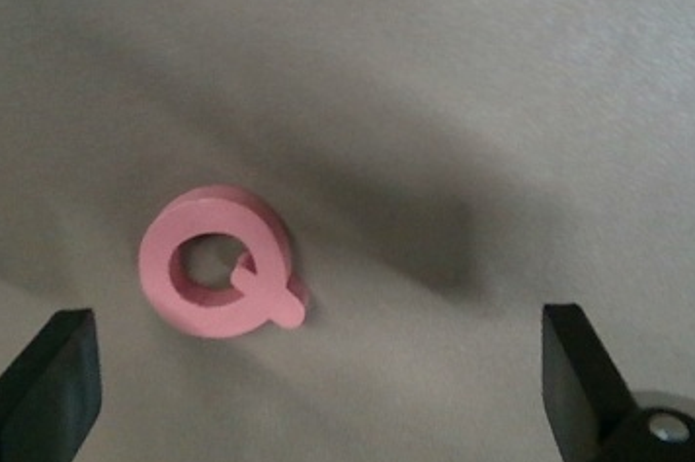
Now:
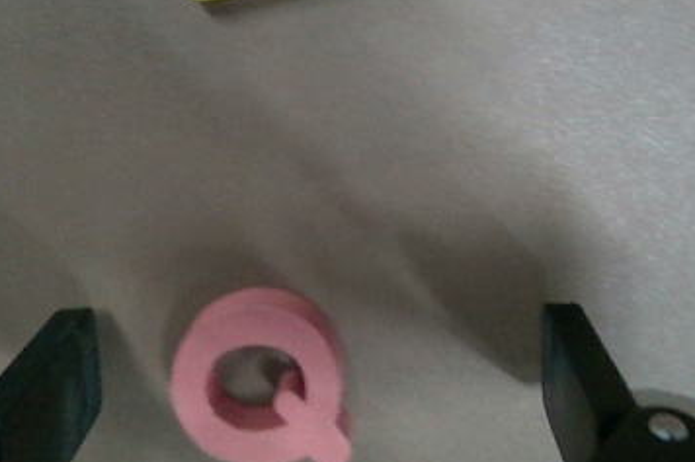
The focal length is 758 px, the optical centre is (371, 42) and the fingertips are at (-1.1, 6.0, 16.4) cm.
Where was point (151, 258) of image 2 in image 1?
[106, 180]
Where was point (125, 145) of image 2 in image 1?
[61, 87]
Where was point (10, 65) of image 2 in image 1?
out of view
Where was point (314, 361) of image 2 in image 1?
[256, 238]
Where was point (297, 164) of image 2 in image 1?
[214, 79]
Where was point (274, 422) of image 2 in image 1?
[234, 295]
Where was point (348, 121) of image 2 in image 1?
[247, 31]
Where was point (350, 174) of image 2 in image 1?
[262, 85]
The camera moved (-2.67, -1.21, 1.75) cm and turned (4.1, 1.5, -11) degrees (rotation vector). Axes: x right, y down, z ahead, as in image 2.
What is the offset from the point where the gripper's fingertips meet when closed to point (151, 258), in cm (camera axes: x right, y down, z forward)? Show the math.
Match in image 1: (106, 180)
Lens distortion: small
Corrected for the turn = (106, 180) rotated by (-4.1, -1.5, 11) degrees = (53, 182)
Disparity in x = 53 - 151 = -98 px
Pixels from centre = 53 - 371 = -318 px
Depth = (focal length * move right - pixels from centre * move ahead) / disparity = (758 * (-2.67) - (-318) * 1.75) / (-98) = (-2023.86 - (-556.5)) / (-98) = -1467.36 / (-98) = 15.0 cm
Right of the camera = (x - centre x) * depth / focal length = (151 - 371) * 15.0 / 758 = -4.4 cm
Down from the camera = (y - centre y) * depth / focal length = (258 - 42) * 15.0 / 758 = 4.3 cm
From the fingertips = (right, down, depth) - fingertips = (-4.4, 4.3, 15.0) - (-1.1, 6.0, 16.4) = (-3.3, -1.7, -1.4) cm
Is that point where the fingertips would close? no
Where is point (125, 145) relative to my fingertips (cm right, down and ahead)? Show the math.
Match in image 1: (61, 87)
Lens distortion: small
Corrected for the turn = (61, 87) rotated by (-4.1, -1.5, 11) degrees = (28, 79)
Disparity in x = 28 - 125 = -97 px
Pixels from centre = 28 - 371 = -343 px
Depth = (focal length * move right - pixels from centre * move ahead) / disparity = (758 * (-2.67) - (-343) * 1.75) / (-97) = (-2023.86 - (-600.25)) / (-97) = -1423.61 / (-97) = 14.7 cm
Right of the camera = (x - centre x) * depth / focal length = (125 - 371) * 14.7 / 758 = -4.8 cm
Down from the camera = (y - centre y) * depth / focal length = (145 - 42) * 14.7 / 758 = 2.0 cm
From the fingertips = (right, down, depth) - fingertips = (-4.8, 2.0, 14.7) - (-1.1, 6.0, 16.4) = (-3.7, -4.0, -1.7) cm
Is that point where the fingertips would close? no
